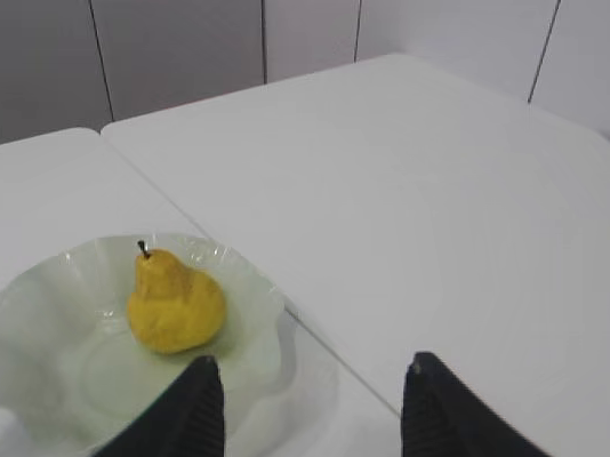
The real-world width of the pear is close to 7.2 centimeters.
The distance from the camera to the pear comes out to 41.9 centimeters.
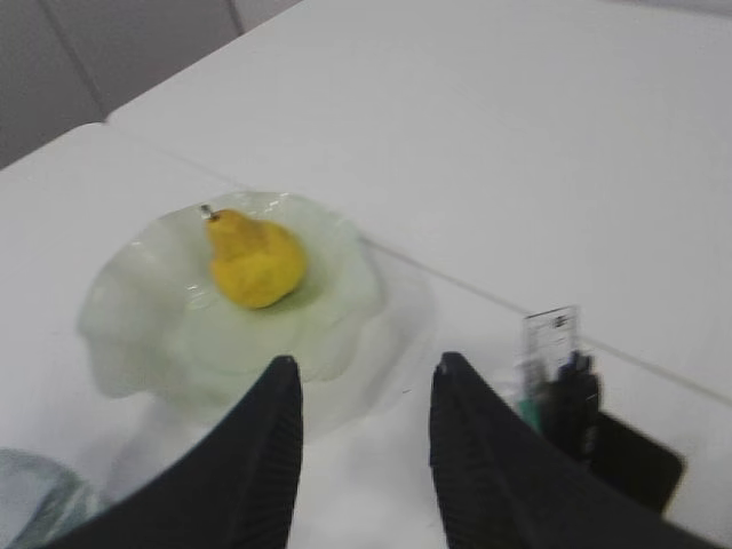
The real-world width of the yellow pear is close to 7.2 centimeters.
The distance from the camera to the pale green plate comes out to 43.8 centimeters.
